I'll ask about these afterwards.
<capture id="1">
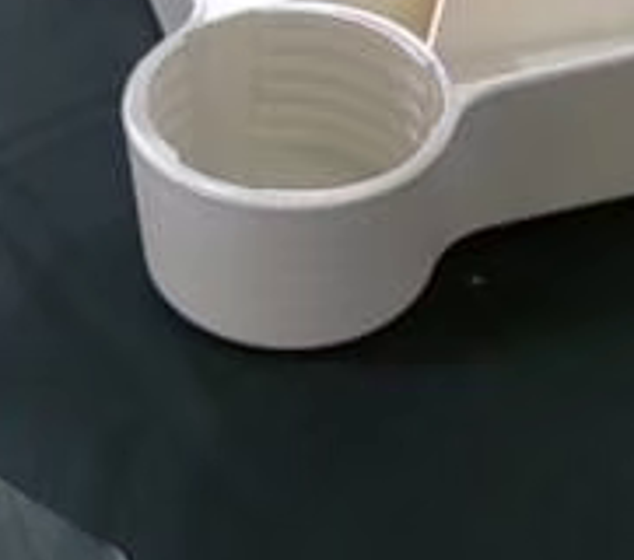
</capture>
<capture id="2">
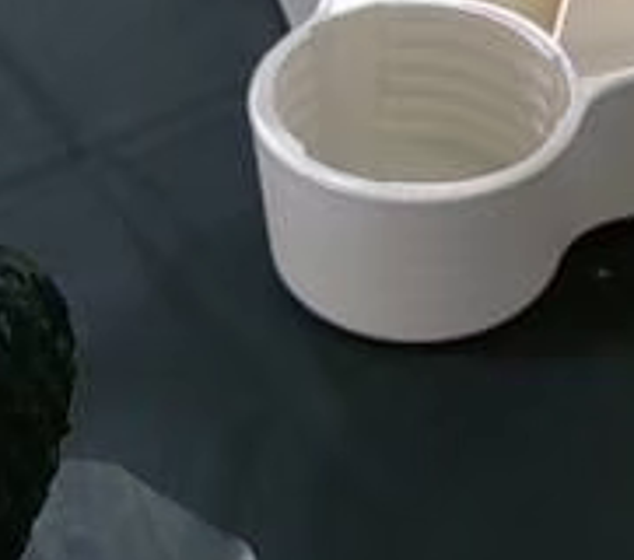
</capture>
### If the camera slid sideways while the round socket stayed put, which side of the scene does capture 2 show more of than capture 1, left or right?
left

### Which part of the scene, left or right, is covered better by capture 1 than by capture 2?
right

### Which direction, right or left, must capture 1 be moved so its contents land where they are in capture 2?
right

